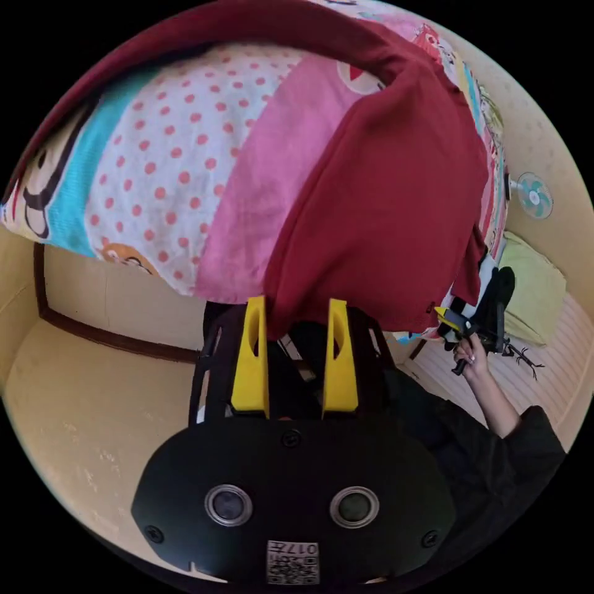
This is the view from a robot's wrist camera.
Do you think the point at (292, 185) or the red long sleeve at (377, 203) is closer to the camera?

point at (292, 185)

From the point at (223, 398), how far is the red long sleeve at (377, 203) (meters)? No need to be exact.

0.21

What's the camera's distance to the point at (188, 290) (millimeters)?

152

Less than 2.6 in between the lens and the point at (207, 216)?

No

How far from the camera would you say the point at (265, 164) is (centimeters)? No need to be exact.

11

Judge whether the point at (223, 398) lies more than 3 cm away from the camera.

Yes

